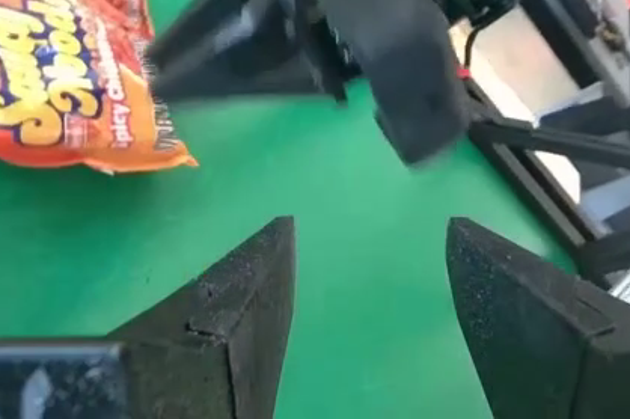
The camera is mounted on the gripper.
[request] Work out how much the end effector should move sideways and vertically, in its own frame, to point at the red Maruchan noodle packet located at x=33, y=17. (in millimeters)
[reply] Aligning the claw with the red Maruchan noodle packet located at x=33, y=17 in the gripper frame takes 151 mm left and 37 mm up.
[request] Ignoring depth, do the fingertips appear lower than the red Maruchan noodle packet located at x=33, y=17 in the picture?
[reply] Yes.
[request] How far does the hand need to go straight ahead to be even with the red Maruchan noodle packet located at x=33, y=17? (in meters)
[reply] About 0.141 m along the axis.
